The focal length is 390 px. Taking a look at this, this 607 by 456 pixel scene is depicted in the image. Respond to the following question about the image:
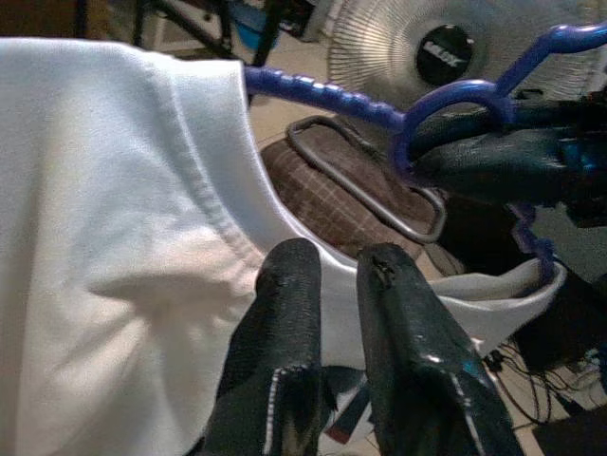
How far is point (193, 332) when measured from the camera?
0.466 ft

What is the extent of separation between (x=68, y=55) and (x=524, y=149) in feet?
0.442

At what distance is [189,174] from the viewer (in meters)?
0.110

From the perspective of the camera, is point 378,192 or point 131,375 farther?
point 378,192

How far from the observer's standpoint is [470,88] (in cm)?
12.5

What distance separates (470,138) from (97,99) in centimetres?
11.3

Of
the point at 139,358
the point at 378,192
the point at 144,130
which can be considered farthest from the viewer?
the point at 378,192

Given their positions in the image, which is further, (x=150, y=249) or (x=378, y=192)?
(x=378, y=192)

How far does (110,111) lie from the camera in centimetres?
9.9

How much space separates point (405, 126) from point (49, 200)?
10.6 cm

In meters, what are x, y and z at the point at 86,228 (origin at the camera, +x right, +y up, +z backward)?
(-0.062, 0.000, -0.107)

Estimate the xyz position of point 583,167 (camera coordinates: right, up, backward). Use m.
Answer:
(0.090, 0.020, -0.125)

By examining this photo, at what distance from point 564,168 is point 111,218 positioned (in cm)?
14.2

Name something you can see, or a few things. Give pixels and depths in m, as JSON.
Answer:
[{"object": "collar", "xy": [248, 249], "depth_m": 0.128}]

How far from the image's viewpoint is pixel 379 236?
85.7 centimetres

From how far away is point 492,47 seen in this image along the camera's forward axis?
0.691 meters

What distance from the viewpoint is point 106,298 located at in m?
0.121

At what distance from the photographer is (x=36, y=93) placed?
0.095m
